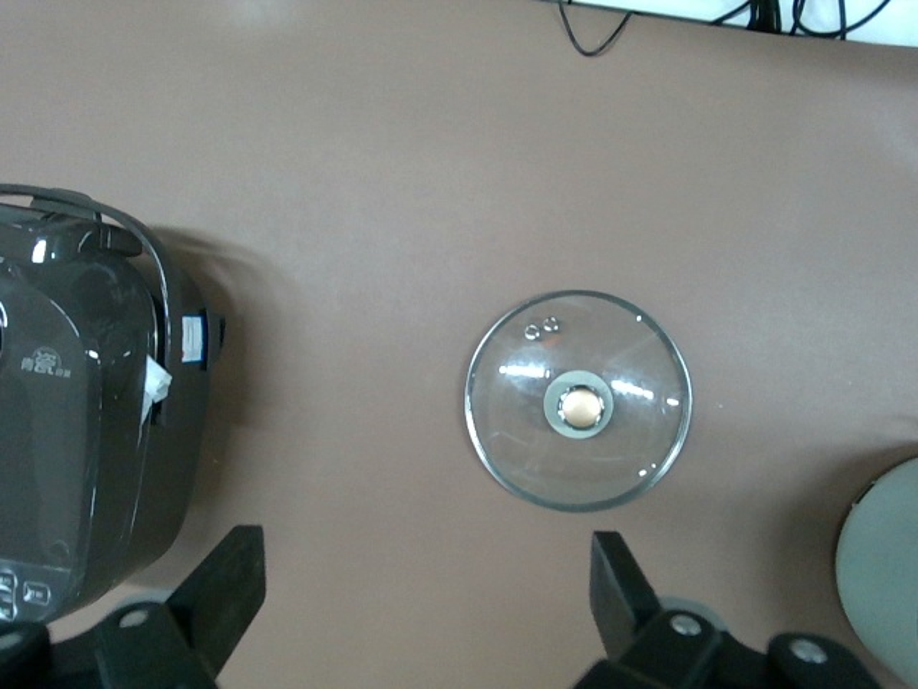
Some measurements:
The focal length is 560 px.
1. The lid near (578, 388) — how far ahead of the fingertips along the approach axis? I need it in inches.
roughly 15.4in
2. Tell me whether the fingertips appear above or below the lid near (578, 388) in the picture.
below
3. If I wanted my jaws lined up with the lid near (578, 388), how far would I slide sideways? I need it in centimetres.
12.5cm right
